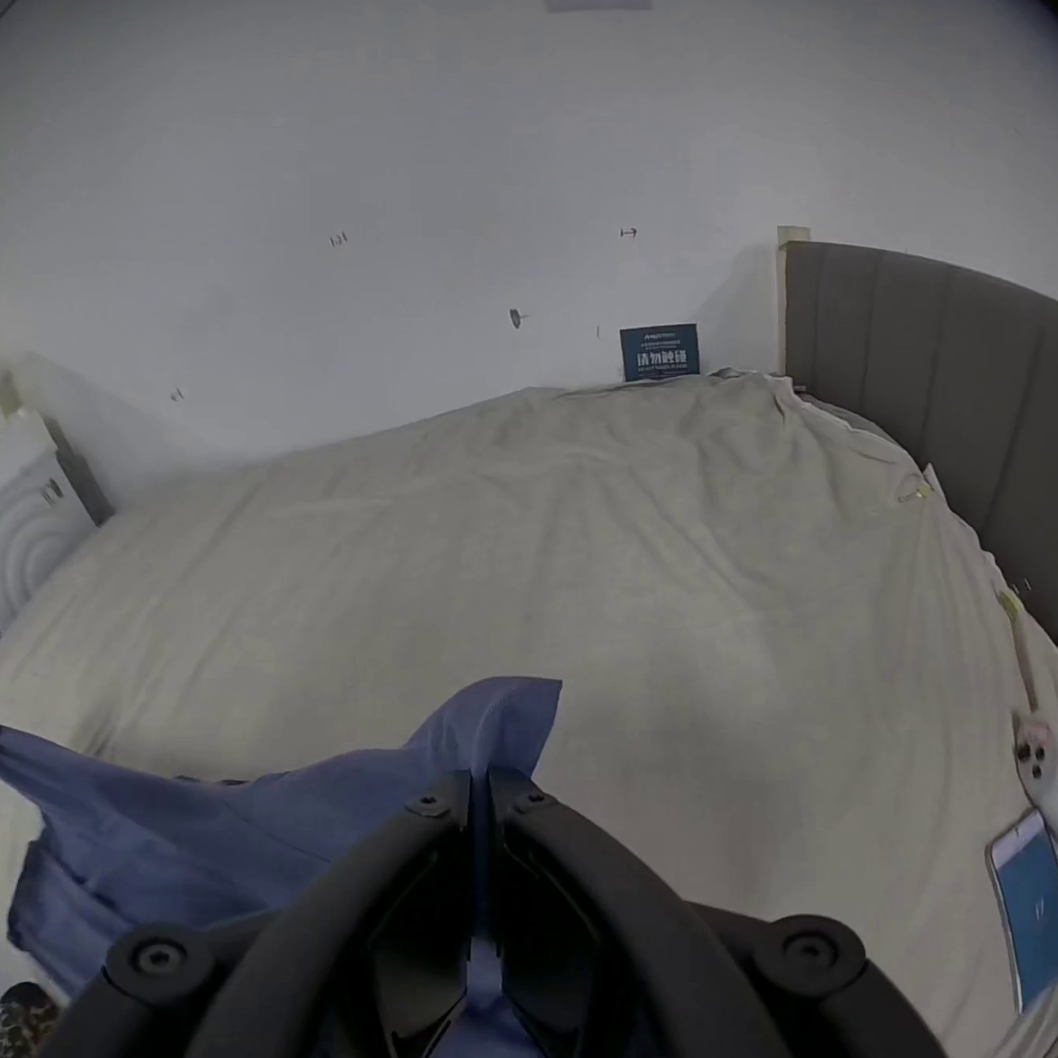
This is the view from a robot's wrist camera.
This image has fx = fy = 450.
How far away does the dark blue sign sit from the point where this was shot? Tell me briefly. It's about 34.7 in away.
